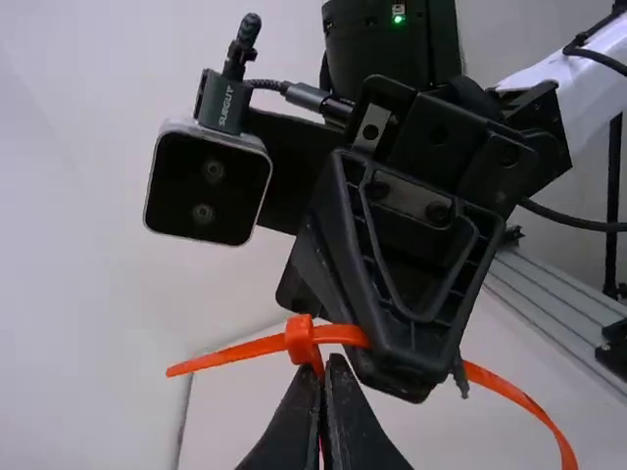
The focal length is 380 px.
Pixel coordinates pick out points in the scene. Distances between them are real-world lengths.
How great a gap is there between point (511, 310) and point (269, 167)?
2.314 feet

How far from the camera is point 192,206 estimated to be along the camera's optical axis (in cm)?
14.1

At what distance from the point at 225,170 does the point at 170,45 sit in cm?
69.4

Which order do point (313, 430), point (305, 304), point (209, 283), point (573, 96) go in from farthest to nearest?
point (209, 283)
point (573, 96)
point (305, 304)
point (313, 430)

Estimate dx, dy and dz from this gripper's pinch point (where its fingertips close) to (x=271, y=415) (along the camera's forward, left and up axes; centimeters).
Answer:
(59.9, 9.2, -28.8)

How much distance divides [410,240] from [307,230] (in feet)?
0.116

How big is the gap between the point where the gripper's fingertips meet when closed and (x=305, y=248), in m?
0.049

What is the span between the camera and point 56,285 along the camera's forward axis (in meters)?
0.579

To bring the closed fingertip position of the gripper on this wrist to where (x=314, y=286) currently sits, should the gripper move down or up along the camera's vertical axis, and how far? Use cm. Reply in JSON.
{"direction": "up", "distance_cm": 2.0}

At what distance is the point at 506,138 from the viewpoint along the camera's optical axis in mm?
126

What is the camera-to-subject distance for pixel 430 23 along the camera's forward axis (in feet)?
0.667

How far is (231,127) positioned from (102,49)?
71.4 centimetres

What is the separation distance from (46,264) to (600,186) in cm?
123.5

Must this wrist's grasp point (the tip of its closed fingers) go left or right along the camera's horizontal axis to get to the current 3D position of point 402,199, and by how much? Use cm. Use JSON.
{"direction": "right", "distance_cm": 2.6}

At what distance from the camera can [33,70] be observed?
672 mm

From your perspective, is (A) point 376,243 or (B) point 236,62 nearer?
(A) point 376,243

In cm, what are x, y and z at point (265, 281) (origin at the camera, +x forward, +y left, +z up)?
(91.4, 13.4, -10.2)

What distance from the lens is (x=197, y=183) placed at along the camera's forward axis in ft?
0.453

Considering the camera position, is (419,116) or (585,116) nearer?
(419,116)

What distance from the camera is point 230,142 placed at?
13.6 cm

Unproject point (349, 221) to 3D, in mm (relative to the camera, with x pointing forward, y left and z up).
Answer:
(106, -7, 5)

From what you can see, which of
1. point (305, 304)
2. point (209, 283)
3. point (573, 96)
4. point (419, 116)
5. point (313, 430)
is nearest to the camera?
point (313, 430)

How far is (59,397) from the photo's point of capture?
1.629 feet

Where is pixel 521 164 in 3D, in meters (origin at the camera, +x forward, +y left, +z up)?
(0.126, -0.066, 0.024)

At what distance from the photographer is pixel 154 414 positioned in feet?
2.255

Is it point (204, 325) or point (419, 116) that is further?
point (204, 325)

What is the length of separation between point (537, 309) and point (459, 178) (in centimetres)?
64.3
